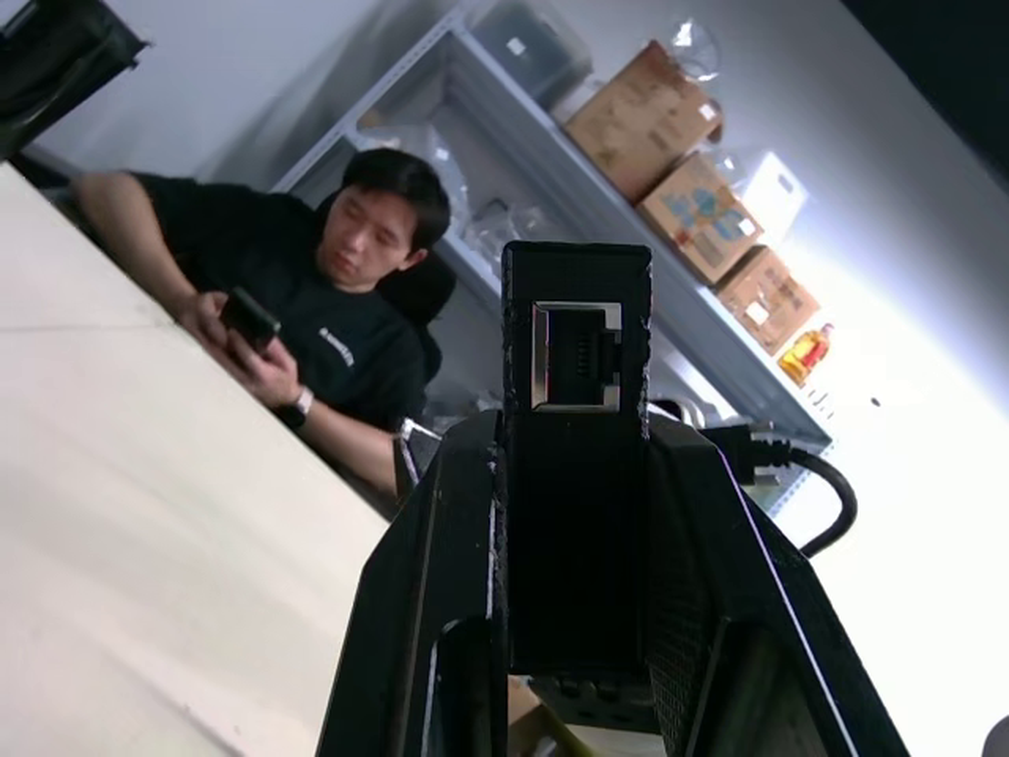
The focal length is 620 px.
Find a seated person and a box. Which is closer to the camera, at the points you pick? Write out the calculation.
Seated person: pixel (330, 300), depth ≈ 110.6 cm
Box: pixel (576, 472), depth ≈ 8.4 cm
Comparison: 8.4 < 110.6
Closer to the camera: box
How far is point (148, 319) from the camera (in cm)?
61.9
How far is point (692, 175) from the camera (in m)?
1.516
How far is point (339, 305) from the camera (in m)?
1.119
